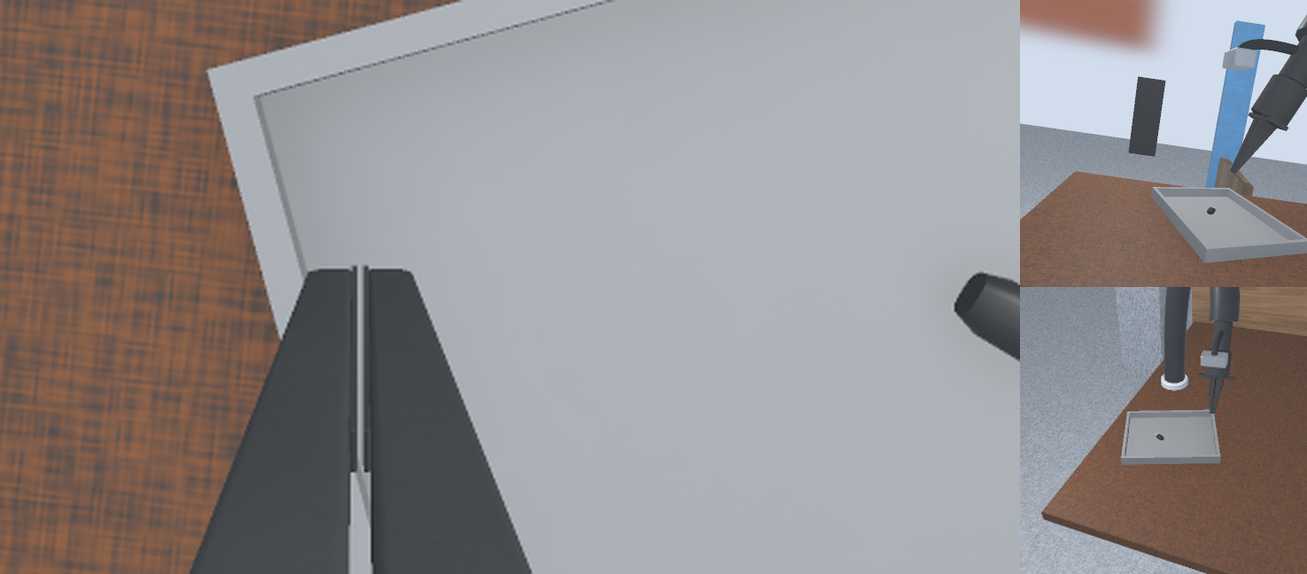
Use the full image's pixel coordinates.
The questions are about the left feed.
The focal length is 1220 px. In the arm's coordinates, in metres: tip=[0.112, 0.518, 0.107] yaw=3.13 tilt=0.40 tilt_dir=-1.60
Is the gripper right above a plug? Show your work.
Plug: at (1012, 319)
Where the gripper would land: (355, 196)
Gap right in the picture ≈ 0.141 m
Gap up in the picture ≈ -0.026 m
Picture right, in the arm's axes = (cos(yaw), sin(yaw)) = (cos(3.13), sin(3.13)) = (-1.000, 0.012)
Picture up, in the arm's axes = (-sin(yaw), cos(yaw)) = (-0.012, -1.000)
Move = gap right × picture right + gap up × picture up = 0.141 × (-1.000, 0.012) + (-0.026) × (-0.012, -1.000) = (-0.141, 0.028) m
Goal = tip + move = (0.112, 0.518) + (-0.141, 0.028) = (-0.029, 0.546) m
Length of the move = √((-0.141)² + 0.028²) = 0.144 m
Lined up (within 0.02 m)? 0.144 ≥ 0.02, so no
